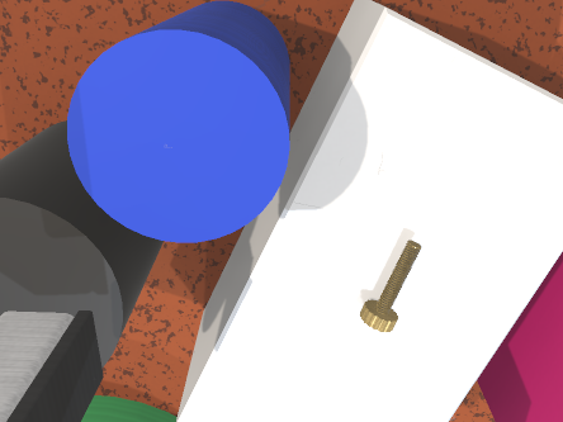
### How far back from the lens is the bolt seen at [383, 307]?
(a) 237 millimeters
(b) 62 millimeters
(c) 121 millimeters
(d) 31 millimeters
c

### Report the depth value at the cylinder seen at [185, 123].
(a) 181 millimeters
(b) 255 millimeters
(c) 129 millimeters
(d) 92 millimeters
d

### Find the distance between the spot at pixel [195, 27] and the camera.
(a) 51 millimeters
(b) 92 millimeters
b

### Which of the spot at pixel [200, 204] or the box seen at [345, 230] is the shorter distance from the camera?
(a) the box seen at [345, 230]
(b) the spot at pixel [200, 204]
b

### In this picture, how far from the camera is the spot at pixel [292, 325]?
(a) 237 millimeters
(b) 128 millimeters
b

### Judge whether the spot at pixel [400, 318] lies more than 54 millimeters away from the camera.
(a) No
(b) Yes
b

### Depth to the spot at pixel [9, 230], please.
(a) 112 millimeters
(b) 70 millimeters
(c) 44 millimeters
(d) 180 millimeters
a

